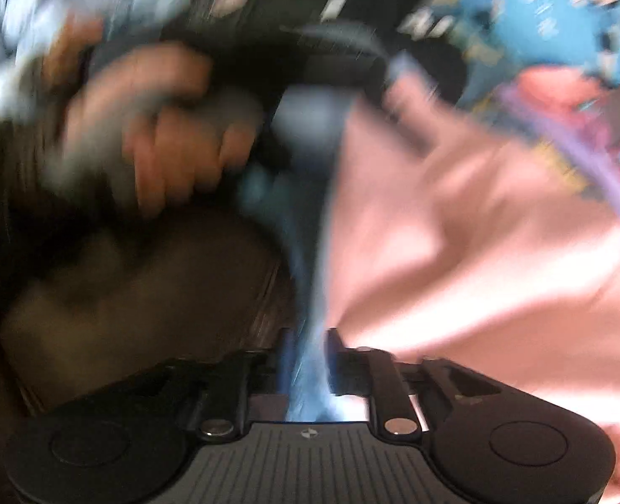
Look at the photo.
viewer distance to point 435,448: 4.5 centimeters
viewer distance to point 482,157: 24.5 centimeters
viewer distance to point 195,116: 15.0 centimeters
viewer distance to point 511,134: 30.3 centimeters
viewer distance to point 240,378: 7.3 centimeters
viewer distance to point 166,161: 15.1 centimeters
